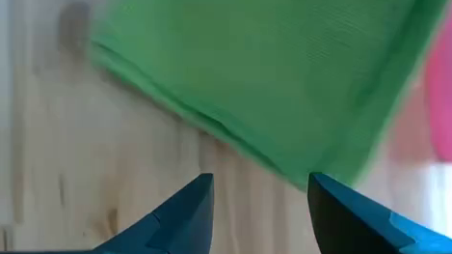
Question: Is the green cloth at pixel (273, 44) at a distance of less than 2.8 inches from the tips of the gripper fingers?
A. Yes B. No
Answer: B. No

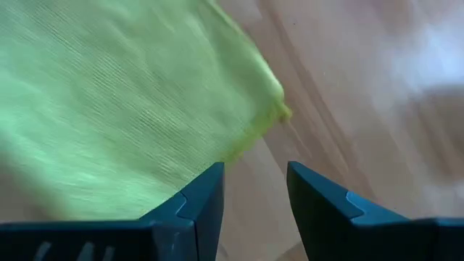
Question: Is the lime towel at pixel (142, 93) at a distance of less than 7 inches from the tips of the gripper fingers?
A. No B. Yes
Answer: B. Yes

